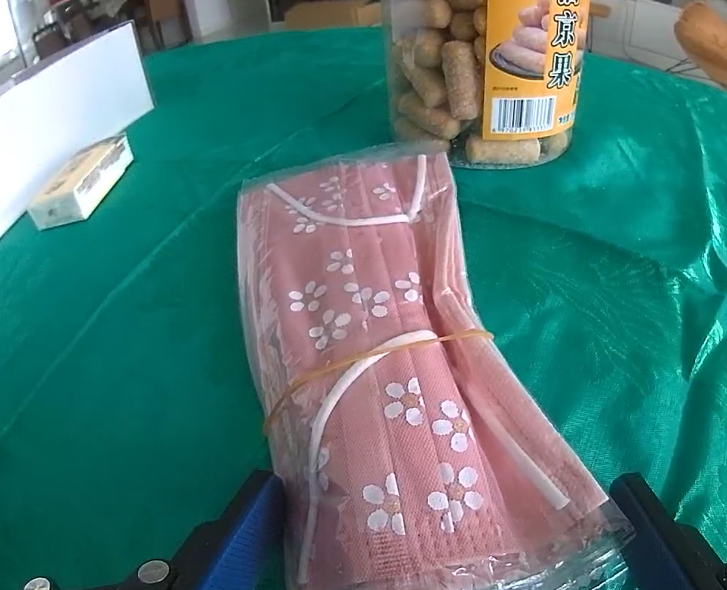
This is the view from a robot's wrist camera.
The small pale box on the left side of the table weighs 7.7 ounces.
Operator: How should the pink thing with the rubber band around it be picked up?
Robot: Gently, without tearing the thin plastic
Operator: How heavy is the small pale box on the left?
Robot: 7.7 ounces
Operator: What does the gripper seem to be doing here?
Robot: Grasping a flowered packet
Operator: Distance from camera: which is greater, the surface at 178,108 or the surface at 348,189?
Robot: I'd go with the surface at 178,108.
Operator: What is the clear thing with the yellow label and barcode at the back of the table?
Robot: It is a clear plastic jar filled with brown, finger-shaped snacks.
